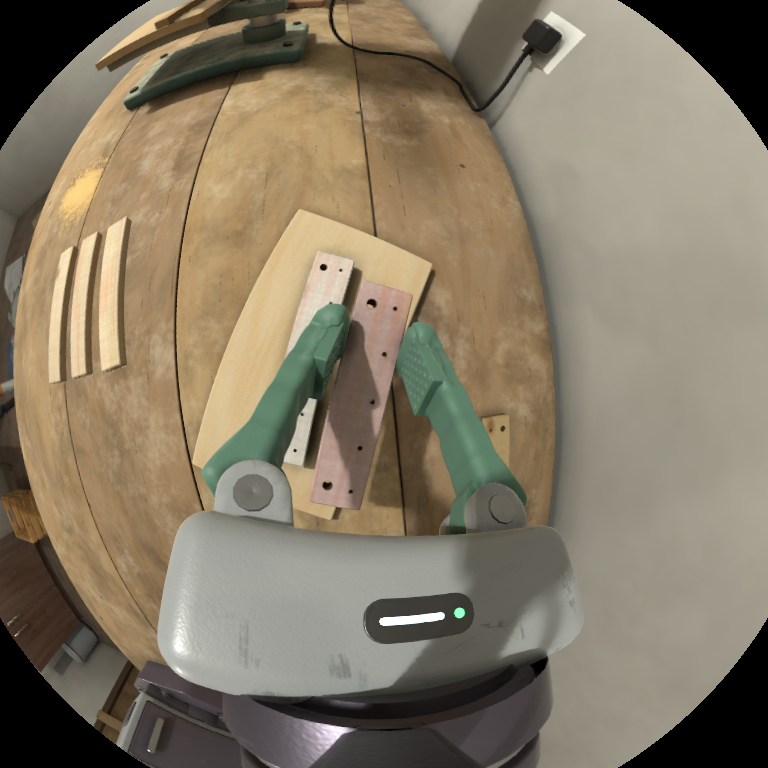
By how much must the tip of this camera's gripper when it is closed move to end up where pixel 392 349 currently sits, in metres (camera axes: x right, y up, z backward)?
(0.009, -0.005, -0.002)

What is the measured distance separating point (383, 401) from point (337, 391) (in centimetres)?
2.4

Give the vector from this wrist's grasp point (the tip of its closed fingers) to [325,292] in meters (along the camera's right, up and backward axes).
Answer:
(-0.035, 0.040, -0.041)

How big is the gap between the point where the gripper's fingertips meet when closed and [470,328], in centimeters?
11.6

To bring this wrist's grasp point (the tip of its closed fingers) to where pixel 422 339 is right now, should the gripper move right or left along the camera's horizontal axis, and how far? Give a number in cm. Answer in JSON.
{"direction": "right", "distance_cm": 2.2}

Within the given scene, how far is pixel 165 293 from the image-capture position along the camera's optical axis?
166 millimetres

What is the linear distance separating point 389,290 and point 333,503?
11.6cm

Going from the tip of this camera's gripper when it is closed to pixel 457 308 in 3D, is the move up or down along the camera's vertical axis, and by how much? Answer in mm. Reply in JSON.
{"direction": "up", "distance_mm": 41}

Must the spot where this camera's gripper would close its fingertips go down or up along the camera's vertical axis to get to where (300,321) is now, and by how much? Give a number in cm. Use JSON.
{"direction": "up", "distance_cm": 1.9}

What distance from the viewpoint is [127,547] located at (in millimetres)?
153

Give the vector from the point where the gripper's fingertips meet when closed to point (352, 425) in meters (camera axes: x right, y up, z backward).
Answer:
(-0.011, -0.043, 0.001)

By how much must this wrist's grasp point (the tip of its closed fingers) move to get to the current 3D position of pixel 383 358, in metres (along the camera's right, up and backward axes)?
(0.005, -0.010, -0.002)

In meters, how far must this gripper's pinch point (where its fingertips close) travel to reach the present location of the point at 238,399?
0.112

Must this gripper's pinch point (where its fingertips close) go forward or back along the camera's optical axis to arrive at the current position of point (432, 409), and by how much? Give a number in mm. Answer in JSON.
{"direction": "back", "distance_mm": 24}

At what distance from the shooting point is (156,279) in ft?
0.534

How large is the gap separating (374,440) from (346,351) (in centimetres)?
4.7

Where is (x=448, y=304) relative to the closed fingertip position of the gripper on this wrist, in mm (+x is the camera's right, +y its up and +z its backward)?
(58, 43, -79)

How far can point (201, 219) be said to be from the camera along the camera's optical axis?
169mm

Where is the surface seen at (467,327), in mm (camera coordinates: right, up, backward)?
(70, 47, -216)

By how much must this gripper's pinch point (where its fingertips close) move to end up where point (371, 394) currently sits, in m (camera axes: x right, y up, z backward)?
(-0.001, -0.028, -0.001)
